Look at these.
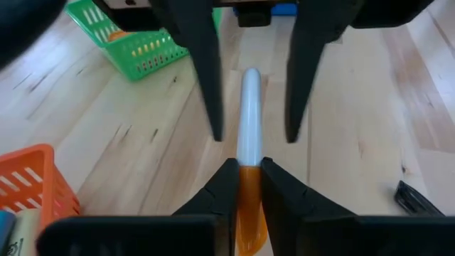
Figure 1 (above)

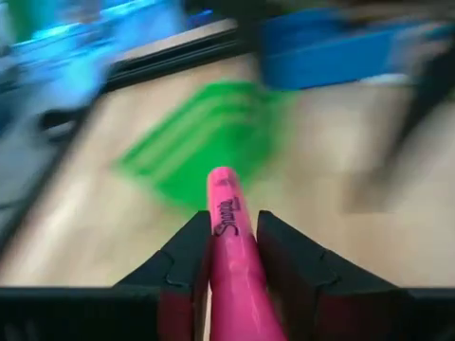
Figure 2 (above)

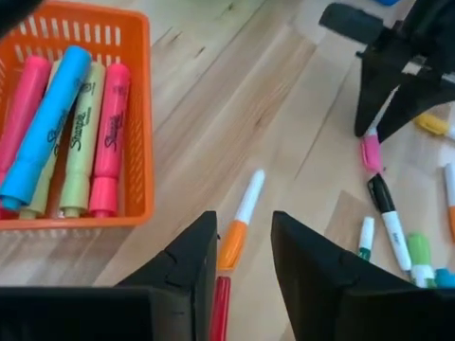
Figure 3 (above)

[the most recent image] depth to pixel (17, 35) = 21 cm
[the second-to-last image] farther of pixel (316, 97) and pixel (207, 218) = pixel (316, 97)
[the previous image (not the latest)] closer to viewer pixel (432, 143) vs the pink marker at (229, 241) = the pink marker at (229, 241)
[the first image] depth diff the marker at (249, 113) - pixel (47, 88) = -14 cm
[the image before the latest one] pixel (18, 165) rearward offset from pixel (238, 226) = 232 cm
